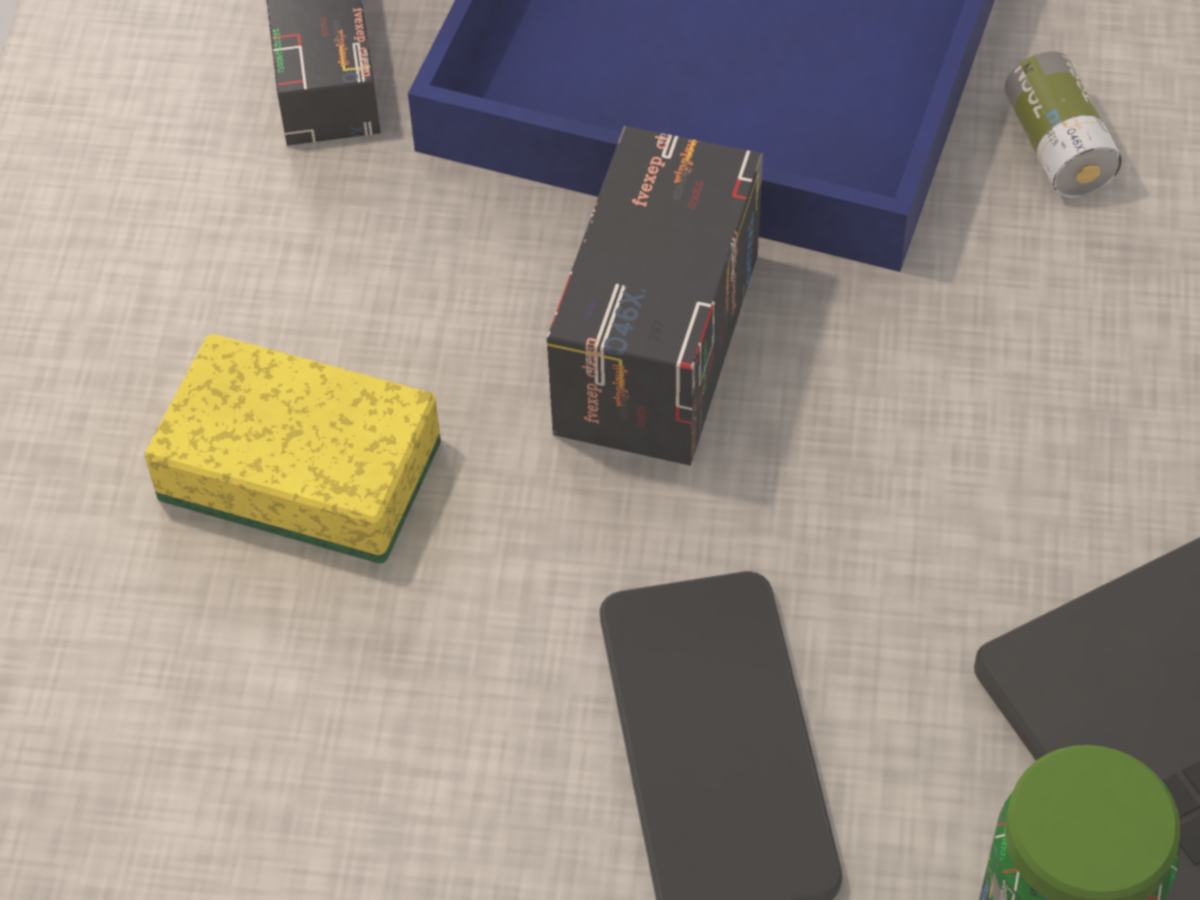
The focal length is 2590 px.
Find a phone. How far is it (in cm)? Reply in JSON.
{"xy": [718, 742], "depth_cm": 101.4}
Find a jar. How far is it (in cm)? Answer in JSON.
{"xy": [1085, 831], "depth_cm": 87.6}
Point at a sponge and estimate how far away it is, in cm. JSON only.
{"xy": [295, 447], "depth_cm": 106.6}
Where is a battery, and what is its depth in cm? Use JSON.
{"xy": [1062, 124], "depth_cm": 116.0}
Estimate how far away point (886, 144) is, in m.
1.193
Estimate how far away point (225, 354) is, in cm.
109.4
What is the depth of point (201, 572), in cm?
107.3
